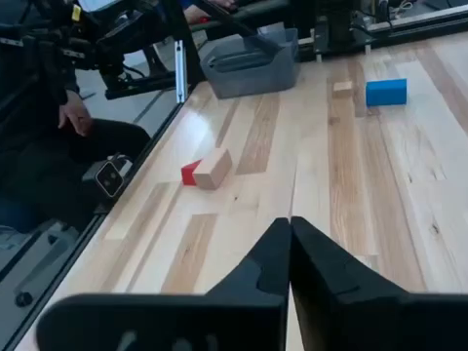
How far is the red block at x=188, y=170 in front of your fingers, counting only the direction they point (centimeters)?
34.1cm
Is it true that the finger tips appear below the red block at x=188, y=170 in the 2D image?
yes
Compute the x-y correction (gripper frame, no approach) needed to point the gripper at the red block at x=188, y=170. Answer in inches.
4.4in left; 3.8in down
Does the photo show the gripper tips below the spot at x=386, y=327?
no
